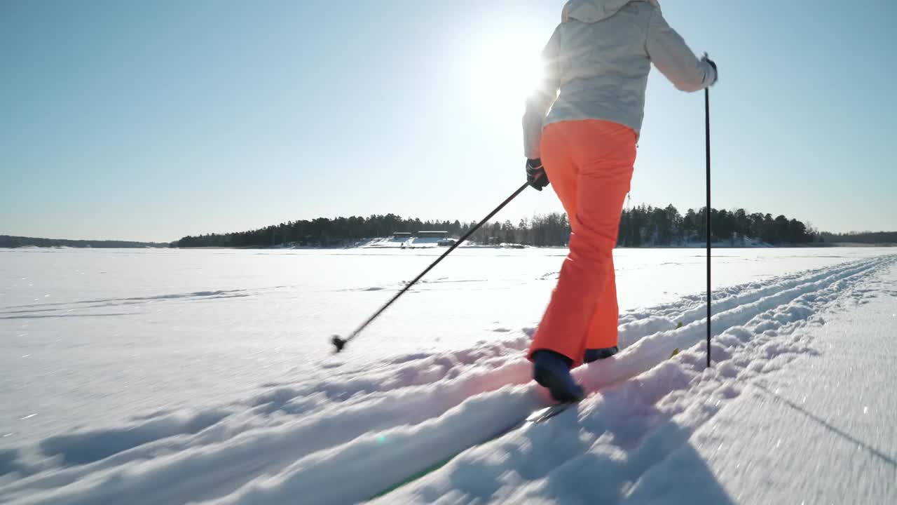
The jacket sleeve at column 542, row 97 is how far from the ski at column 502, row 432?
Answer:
1.33 m
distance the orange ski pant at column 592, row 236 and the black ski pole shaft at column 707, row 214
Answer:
0.80 m
